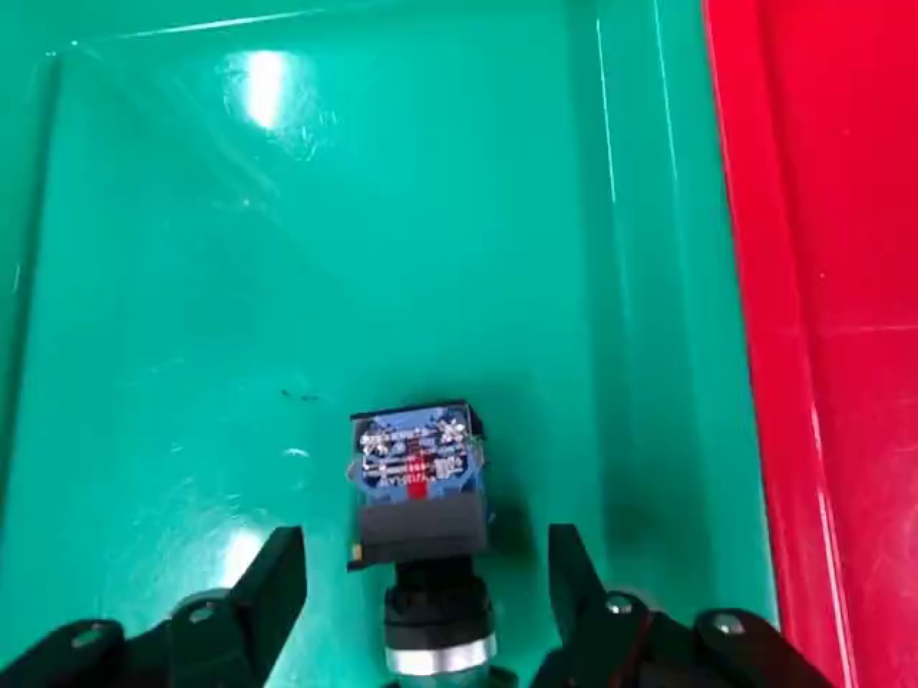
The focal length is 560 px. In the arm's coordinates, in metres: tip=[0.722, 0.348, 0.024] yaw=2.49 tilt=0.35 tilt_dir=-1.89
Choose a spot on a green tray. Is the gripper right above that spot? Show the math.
Green tray: pixel (359, 260)
Spot straight below the gripper: (430, 541)
Offset right in the picture ≈ -0.027 m
Offset up in the picture ≈ 0.090 m
Picture right, in the arm's axes = (cos(yaw), sin(yaw)) = (cos(2.49), sin(2.49)) = (-0.795, 0.606)
Picture up, in the arm's axes = (-sin(yaw), cos(yaw)) = (-0.606, -0.795)
Move = offset right × picture right + offset up × picture up = -0.027 × (-0.795, 0.606) + 0.090 × (-0.606, -0.795) = (-0.033, -0.088) m
Target = tip + move = (0.722, 0.348) + (-0.033, -0.088) = (0.689, 0.260) m
Length of the move = √((-0.033)² + (-0.088)²) = 0.094 m
Lined up (within 0.02 m)? 0.094 ≥ 0.02, so no
